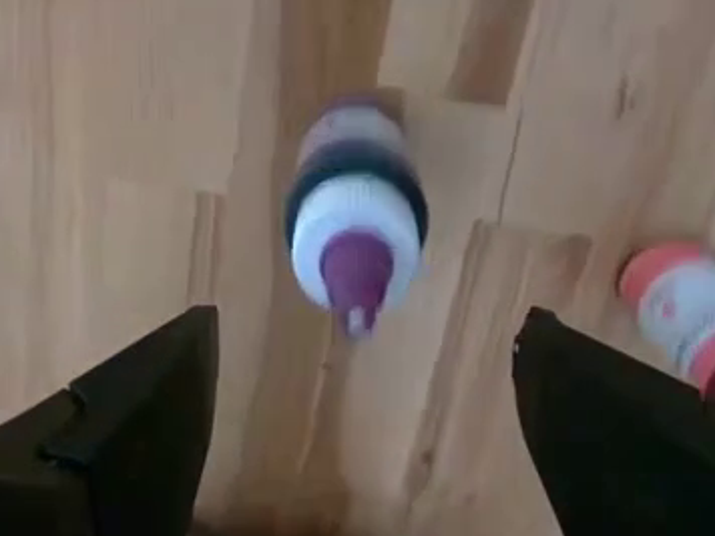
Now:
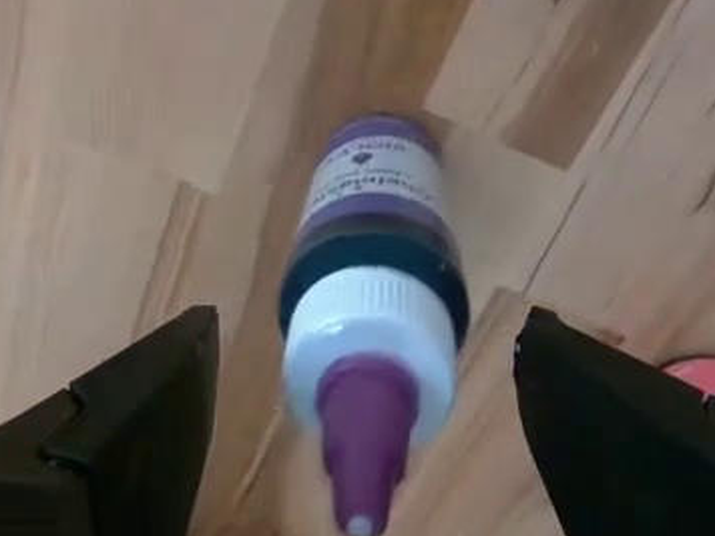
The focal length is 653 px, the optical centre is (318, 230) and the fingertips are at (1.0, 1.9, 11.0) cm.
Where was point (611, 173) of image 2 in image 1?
[540, 104]
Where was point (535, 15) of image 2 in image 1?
out of view
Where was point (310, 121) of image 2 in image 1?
[290, 118]
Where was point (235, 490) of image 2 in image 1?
[300, 458]
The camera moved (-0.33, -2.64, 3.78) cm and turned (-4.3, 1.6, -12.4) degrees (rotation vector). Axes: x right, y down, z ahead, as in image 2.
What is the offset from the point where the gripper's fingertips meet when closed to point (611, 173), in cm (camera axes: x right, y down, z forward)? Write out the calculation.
Same point in image 1: (540, 104)
Lens distortion: small
With the camera's turn undone = (540, 104) rotated by (4.3, -1.6, 12.4) degrees = (550, 104)
Disparity in y = 104 - 173 = -69 px
Pixels from centre = 104 - 230 = -126 px
Depth = (focal length * move down - pixels from centre * move ahead) / disparity = (653 * (-2.64) - (-126) * 3.78) / (-69) = (-1723.92 - (-476.28)) / (-69) = -1247.64 / (-69) = 18.1 cm
Right of the camera = (x - centre x) * depth / focal length = (611 - 318) * 18.1 / 653 = 8.1 cm
Down from the camera = (y - centre y) * depth / focal length = (173 - 230) * 18.1 / 653 = -1.6 cm
Offset = (right, down, depth) - fingertips = (8.1, -1.6, 18.1) - (1.0, 1.9, 11.0) = (7.1, -3.5, 7.1) cm
Between the fingers? no
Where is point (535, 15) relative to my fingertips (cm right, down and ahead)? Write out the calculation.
Same point in image 1: out of view, so can't triangulate
Depth by eye ≈ 16.0 cm
Right of the camera = (x - centre x) * depth / focal length = (535 - 318) * 16.0 / 653 = 5.3 cm
Down from the camera = (y - centre y) * depth / focal length = (15 - 230) * 16.0 / 653 = -5.3 cm
Offset = (right, down, depth) - fingertips = (5.3, -5.3, 16.0) - (1.0, 1.9, 11.0) = (4.3, -7.2, 5.0) cm
Between the fingers? no
